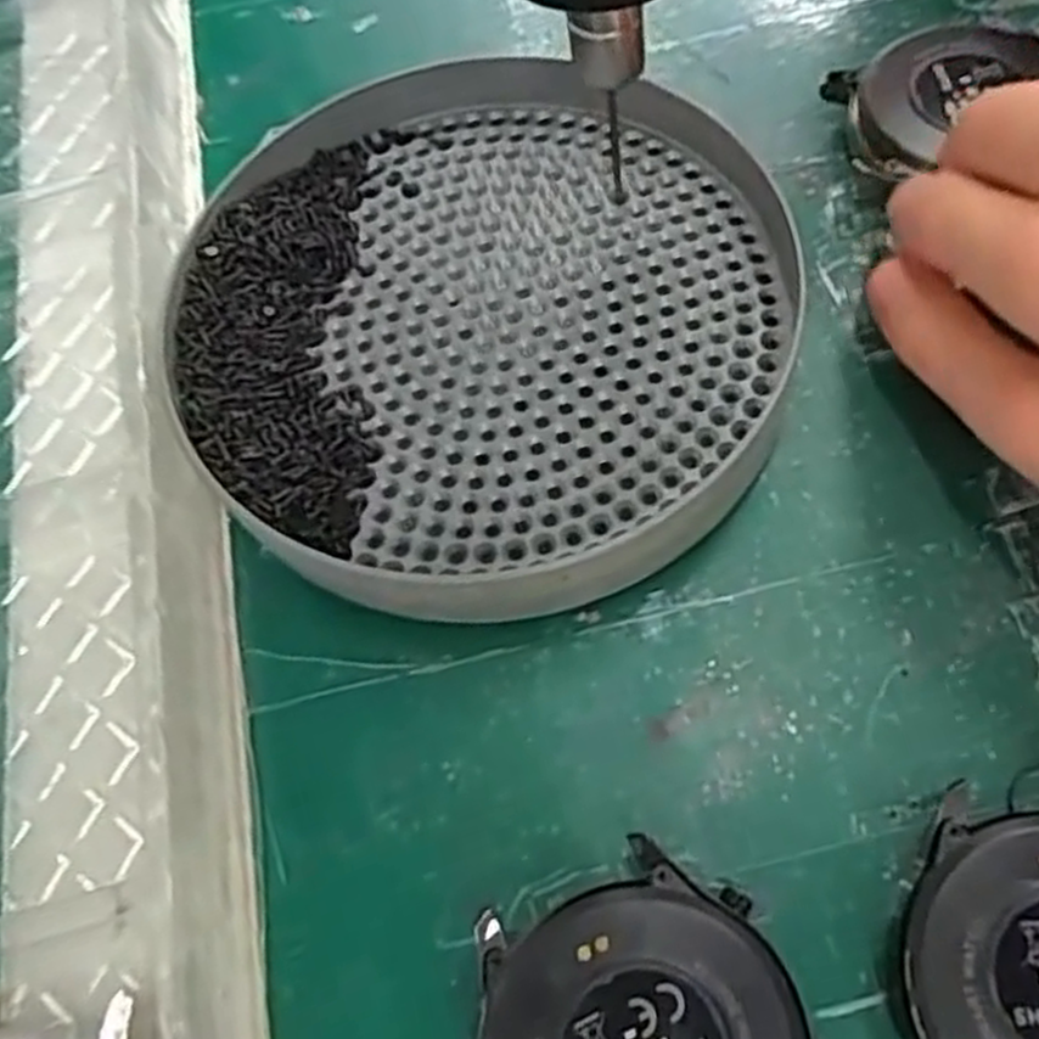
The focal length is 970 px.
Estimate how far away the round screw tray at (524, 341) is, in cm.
18.5
